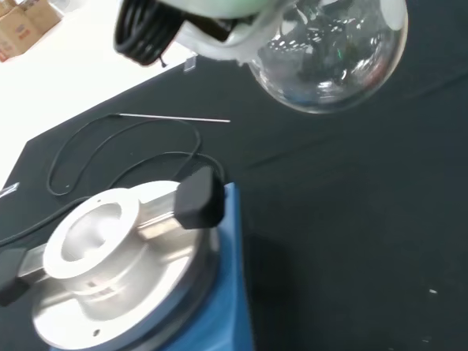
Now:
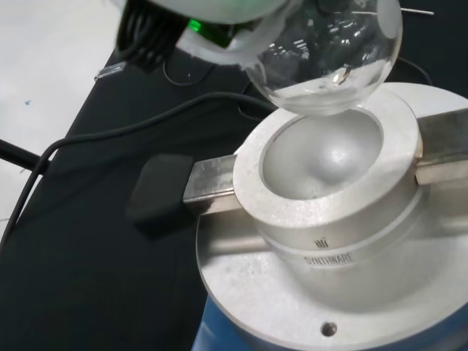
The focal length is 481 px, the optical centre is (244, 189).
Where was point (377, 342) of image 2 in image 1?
[119, 332]
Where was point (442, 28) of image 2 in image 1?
[234, 130]
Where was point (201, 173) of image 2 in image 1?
[30, 257]
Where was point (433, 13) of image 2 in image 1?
[229, 121]
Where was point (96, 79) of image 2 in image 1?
out of view
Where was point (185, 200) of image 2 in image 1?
[19, 275]
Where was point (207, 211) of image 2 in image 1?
[37, 281]
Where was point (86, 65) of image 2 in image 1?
hidden
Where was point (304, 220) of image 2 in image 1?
[76, 271]
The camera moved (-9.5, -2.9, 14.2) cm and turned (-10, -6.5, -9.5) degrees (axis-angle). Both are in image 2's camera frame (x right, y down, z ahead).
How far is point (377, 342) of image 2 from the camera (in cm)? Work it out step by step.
Same point in image 1: (119, 332)
Lens distortion: small
With the camera's turn undone = (119, 332) rotated by (10, 6.5, 9.5) degrees = (165, 226)
Shift in x = 165 - 377 = -212 px
Pixels from centre = 165 - 244 = -79 px
Depth = (focal length × move right - pixels from centre × move ahead) / shift = (481 × (-9.5) - (-79) × 14.2) / (-212) = (-4569.5 - (-1121.8)) / (-212) = -3447.7 / (-212) = 16.3 cm
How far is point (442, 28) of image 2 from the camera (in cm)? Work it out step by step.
Same point in image 1: (234, 130)
Lens distortion: small
With the camera's turn undone = (234, 130) rotated by (10, 6.5, 9.5) degrees = (307, 45)
Shift in x = 307 - 442 = -135 px
Pixels from centre = 307 - 244 = 63 px
Depth = (focal length × move right - pixels from centre × move ahead) / shift = (481 × (-9.5) - 63 × 14.2) / (-135) = (-4569.5 - 894.6) / (-135) = -5464.1 / (-135) = 40.5 cm
